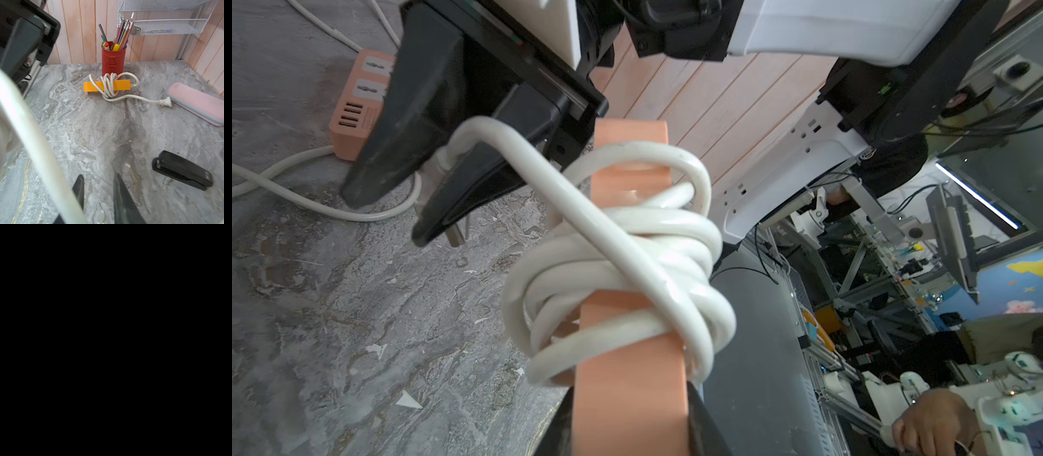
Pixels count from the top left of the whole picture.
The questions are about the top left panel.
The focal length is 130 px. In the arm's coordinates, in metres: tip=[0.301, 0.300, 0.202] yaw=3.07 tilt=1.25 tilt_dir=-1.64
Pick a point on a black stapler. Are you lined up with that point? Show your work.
Black stapler: at (182, 171)
Going straight down, the gripper lands at: (101, 218)
Offset right in the picture ≈ 0.162 m
Offset up in the picture ≈ 0.068 m
Picture right, in the arm's axes = (cos(yaw), sin(yaw)) = (cos(3.07), sin(3.07)) = (-0.997, 0.072)
Picture up, in the arm's axes = (-sin(yaw), cos(yaw)) = (-0.072, -0.997)
Move = offset right × picture right + offset up × picture up = 0.162 × (-0.997, 0.072) + 0.068 × (-0.072, -0.997) = (-0.166, -0.056) m
Target = tip + move = (0.301, 0.300) + (-0.166, -0.056) = (0.135, 0.244) m
Length of the move = √((-0.166)² + (-0.056)²) = 0.175 m
Lined up (within 0.02 m)? 0.175 ≥ 0.02, so no
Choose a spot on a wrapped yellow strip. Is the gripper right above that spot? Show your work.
Wrapped yellow strip: at (106, 86)
Going straight down, the gripper lands at: (101, 218)
Offset right in the picture ≈ 0.016 m
Offset up in the picture ≈ 0.306 m
Picture right, in the arm's axes = (cos(yaw), sin(yaw)) = (cos(3.07), sin(3.07)) = (-0.997, 0.072)
Picture up, in the arm's axes = (-sin(yaw), cos(yaw)) = (-0.072, -0.997)
Move = offset right × picture right + offset up × picture up = 0.016 × (-0.997, 0.072) + 0.306 × (-0.072, -0.997) = (-0.038, -0.304) m
Target = tip + move = (0.301, 0.300) + (-0.038, -0.304) = (0.263, -0.004) m
Length of the move = √((-0.038)² + (-0.304)²) = 0.306 m
Lined up (within 0.02 m)? 0.306 ≥ 0.02, so no
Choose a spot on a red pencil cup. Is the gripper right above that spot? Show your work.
Red pencil cup: at (113, 60)
Going straight down, the gripper lands at: (101, 218)
Offset right in the picture ≈ 0.043 m
Offset up in the picture ≈ 0.415 m
Picture right, in the arm's axes = (cos(yaw), sin(yaw)) = (cos(3.07), sin(3.07)) = (-0.997, 0.072)
Picture up, in the arm's axes = (-sin(yaw), cos(yaw)) = (-0.072, -0.997)
Move = offset right × picture right + offset up × picture up = 0.043 × (-0.997, 0.072) + 0.415 × (-0.072, -0.997) = (-0.073, -0.411) m
Target = tip + move = (0.301, 0.300) + (-0.073, -0.411) = (0.228, -0.111) m
Length of the move = √((-0.073)² + (-0.411)²) = 0.417 m
Lined up (within 0.02 m)? 0.417 ≥ 0.02, so no
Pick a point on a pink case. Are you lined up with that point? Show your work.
Pink case: at (199, 104)
Going straight down, the gripper lands at: (101, 218)
Offset right in the picture ≈ 0.288 m
Offset up in the picture ≈ 0.242 m
Picture right, in the arm's axes = (cos(yaw), sin(yaw)) = (cos(3.07), sin(3.07)) = (-0.997, 0.072)
Picture up, in the arm's axes = (-sin(yaw), cos(yaw)) = (-0.072, -0.997)
Move = offset right × picture right + offset up × picture up = 0.288 × (-0.997, 0.072) + 0.242 × (-0.072, -0.997) = (-0.305, -0.221) m
Target = tip + move = (0.301, 0.300) + (-0.305, -0.221) = (-0.004, 0.079) m
Length of the move = √((-0.305)² + (-0.221)²) = 0.377 m
Lined up (within 0.02 m)? 0.377 ≥ 0.02, so no
